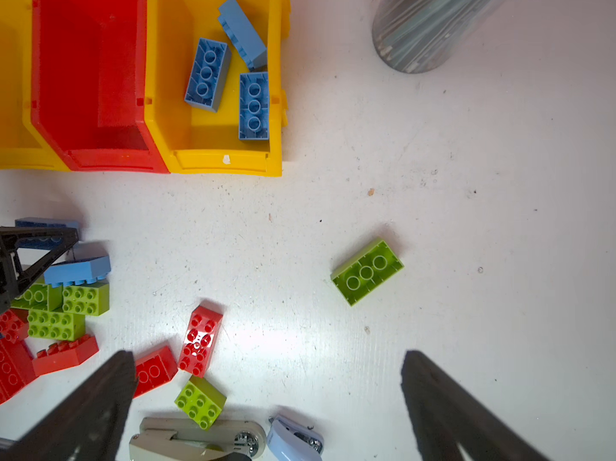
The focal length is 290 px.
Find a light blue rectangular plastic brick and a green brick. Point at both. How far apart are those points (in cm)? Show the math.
Light blue rectangular plastic brick: at (213, 55), depth ≈ 30.3 cm
Green brick: at (373, 265), depth ≈ 28.3 cm
Gap across the image ≈ 25.9 cm
Depth gap = 30.3 − 28.3 = 2.0 cm
Distance = √(gap across the image² + depth gap²) = √(25.9² + 2.0²) = 26.0 cm
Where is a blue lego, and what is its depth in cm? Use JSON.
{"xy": [247, 42], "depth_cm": 28.4}
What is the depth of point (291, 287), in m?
0.32
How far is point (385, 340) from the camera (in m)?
0.30
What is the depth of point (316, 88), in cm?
30.9
